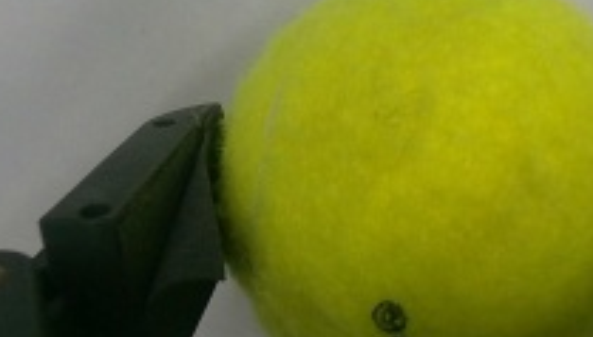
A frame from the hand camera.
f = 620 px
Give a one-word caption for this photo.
Gripping
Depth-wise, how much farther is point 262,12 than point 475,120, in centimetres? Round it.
7
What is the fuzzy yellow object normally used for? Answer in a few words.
Playing tennis
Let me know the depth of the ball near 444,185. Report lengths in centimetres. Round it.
6
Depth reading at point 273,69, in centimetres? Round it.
8
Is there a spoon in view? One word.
No
